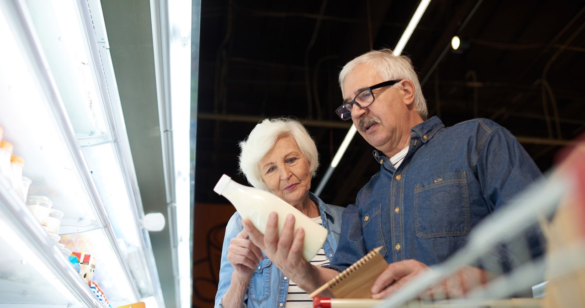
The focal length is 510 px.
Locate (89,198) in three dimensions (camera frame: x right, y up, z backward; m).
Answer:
(-0.83, -0.18, -2.11)

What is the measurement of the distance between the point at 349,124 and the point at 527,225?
690 centimetres

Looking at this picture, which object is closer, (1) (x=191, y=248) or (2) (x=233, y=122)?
(1) (x=191, y=248)

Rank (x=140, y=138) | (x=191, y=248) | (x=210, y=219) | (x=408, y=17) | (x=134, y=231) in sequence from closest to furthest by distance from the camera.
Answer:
(x=140, y=138), (x=134, y=231), (x=191, y=248), (x=408, y=17), (x=210, y=219)

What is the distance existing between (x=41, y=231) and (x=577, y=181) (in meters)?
1.54

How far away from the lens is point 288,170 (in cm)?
239

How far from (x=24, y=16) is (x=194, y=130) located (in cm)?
124

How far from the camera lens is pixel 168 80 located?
216 centimetres

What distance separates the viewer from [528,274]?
63 cm

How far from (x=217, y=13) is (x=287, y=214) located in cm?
506

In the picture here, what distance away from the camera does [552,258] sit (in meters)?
0.66

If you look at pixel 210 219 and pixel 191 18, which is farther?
pixel 210 219

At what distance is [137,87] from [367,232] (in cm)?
118

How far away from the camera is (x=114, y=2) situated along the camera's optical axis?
1.86 metres

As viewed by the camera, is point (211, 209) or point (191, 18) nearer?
point (191, 18)

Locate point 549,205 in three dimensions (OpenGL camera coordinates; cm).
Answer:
(28, -6, -57)

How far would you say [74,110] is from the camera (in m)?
2.06

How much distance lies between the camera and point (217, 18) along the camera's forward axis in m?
6.35

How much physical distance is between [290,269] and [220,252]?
6271 mm

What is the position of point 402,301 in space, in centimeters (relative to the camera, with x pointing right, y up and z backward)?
(20, -26, -91)

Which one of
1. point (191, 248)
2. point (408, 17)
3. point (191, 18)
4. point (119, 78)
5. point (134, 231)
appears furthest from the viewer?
point (408, 17)

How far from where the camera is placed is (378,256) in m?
1.19

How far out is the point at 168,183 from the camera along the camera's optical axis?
3.11 m
